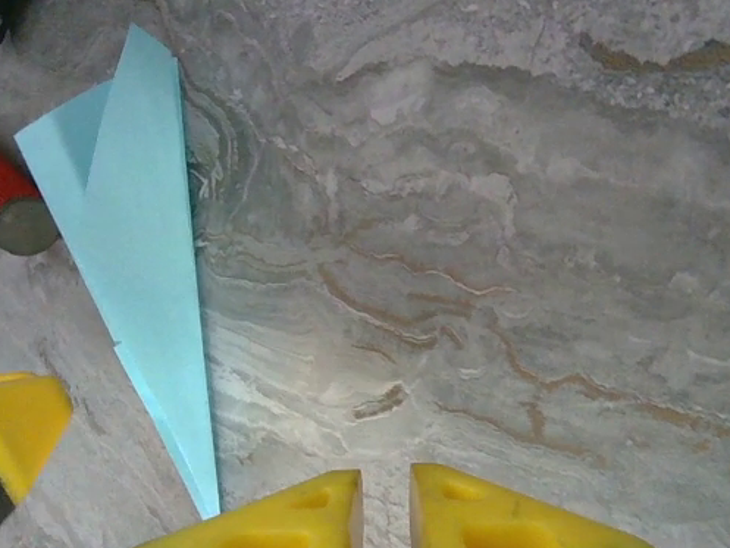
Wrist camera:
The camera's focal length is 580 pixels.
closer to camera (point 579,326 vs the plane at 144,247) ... Point 579,326.
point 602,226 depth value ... 126 mm.
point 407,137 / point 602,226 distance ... 63 mm.
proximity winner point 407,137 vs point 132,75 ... Point 407,137.
